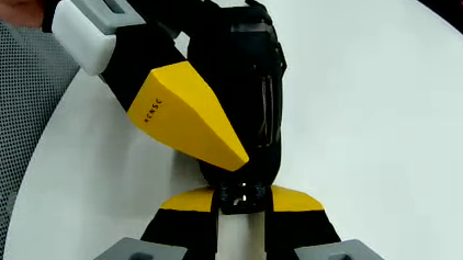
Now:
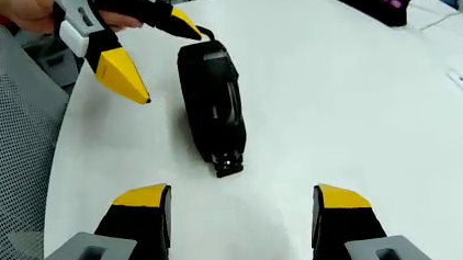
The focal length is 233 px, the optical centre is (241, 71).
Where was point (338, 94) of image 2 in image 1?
[414, 118]
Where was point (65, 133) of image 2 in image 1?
[65, 103]
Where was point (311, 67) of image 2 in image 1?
[383, 73]
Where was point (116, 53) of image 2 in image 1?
moved
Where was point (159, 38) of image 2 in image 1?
hidden
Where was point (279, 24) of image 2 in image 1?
[347, 13]
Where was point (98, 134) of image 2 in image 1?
[97, 112]
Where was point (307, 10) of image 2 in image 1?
[381, 3]
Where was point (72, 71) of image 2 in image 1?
hidden
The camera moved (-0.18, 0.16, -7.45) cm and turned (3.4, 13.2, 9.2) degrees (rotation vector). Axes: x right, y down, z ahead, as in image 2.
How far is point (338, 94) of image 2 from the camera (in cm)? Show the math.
Match in image 1: (414, 118)
Lens distortion: too large to triangulate
Depth ≈ 25.6 cm
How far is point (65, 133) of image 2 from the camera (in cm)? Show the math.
Match in image 1: (65, 103)
Lens distortion: too large to triangulate
Depth ≈ 21.9 cm
